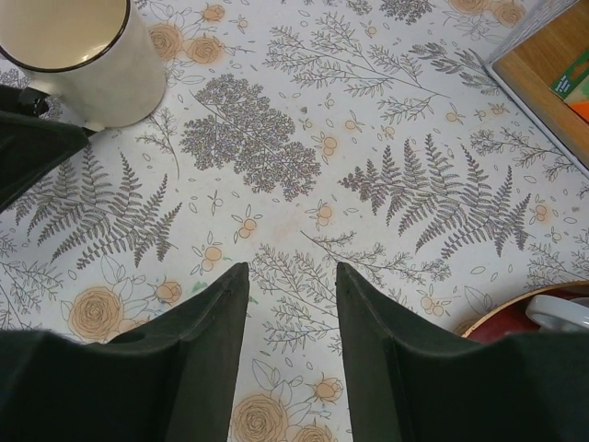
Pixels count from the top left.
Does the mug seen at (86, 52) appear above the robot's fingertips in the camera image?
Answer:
Yes
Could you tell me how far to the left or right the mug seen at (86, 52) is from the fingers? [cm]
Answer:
Left: 12.9 cm
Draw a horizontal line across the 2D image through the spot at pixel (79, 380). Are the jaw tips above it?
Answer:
Yes
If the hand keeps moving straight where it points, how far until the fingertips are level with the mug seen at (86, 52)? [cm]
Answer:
Approximately 14.3 cm
